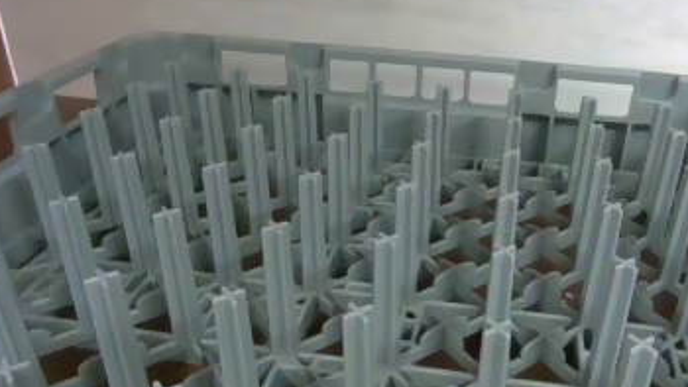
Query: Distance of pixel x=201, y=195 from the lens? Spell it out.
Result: Forty-nine centimetres.
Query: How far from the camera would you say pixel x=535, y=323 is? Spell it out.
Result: Thirty-five centimetres.
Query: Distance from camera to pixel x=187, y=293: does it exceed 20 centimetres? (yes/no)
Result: Yes.
